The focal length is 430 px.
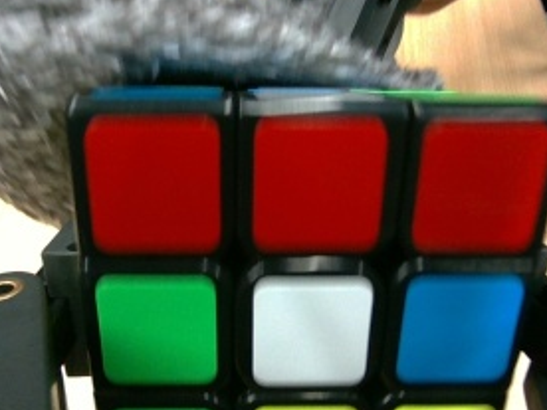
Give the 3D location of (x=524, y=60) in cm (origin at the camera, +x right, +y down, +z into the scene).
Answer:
(16.3, -9.5, 29.2)

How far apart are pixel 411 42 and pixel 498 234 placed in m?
0.286

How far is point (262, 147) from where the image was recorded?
0.058 meters

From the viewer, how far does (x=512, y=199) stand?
0.063 m

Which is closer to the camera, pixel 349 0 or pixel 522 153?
pixel 522 153

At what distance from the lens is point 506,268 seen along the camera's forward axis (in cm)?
6.6

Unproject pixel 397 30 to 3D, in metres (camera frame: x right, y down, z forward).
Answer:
(0.034, -0.048, 0.120)

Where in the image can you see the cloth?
(28,68)

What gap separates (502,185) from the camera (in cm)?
6.2

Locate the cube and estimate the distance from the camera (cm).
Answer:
(314,282), 6.4 cm

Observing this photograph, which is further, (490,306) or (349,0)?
(349,0)

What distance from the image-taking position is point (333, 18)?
10.6 centimetres

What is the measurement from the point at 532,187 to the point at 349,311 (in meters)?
0.031

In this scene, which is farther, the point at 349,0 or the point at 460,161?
the point at 349,0

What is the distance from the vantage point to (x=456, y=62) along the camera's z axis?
29.7cm

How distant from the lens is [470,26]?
32.1cm

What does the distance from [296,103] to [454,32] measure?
1.017 feet

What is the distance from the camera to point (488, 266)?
2.60 inches
